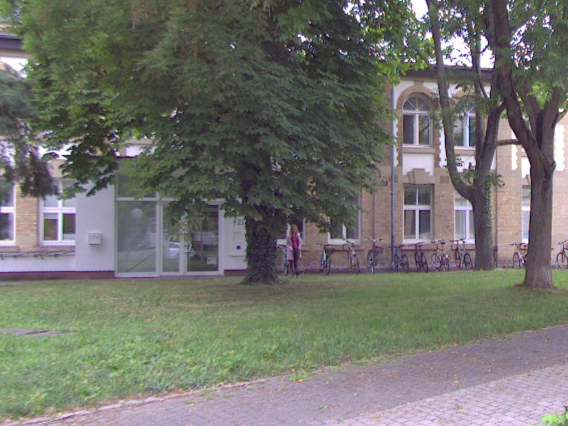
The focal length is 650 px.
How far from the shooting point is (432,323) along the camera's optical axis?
8466 millimetres

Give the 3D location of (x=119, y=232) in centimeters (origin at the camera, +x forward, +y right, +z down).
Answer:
(2408, -550, 66)

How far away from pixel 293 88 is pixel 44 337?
6.09 metres

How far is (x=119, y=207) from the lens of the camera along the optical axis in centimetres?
2412

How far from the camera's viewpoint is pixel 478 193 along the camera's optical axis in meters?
19.1

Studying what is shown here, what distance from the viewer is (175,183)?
11071mm

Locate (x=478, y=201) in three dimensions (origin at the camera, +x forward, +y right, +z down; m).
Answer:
(19.06, 5.88, -0.34)

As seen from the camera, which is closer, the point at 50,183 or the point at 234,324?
the point at 234,324

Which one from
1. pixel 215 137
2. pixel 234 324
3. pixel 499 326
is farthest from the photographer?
pixel 215 137

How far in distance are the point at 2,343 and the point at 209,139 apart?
400cm

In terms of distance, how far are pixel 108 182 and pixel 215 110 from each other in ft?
28.0

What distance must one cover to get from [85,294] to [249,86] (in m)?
7.11

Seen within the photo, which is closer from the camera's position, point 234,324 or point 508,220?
point 234,324

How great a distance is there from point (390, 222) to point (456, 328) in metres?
16.5

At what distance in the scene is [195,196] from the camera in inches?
419

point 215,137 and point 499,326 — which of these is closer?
point 499,326

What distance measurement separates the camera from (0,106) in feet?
56.6

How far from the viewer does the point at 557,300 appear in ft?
34.9

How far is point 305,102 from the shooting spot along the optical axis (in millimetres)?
11656

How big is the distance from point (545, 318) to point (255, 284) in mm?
8867

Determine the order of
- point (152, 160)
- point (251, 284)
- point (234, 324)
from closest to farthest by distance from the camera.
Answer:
1. point (234, 324)
2. point (152, 160)
3. point (251, 284)

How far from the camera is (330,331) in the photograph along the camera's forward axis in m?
8.29

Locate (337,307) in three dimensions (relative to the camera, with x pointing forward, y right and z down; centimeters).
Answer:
(1089, 92, 152)
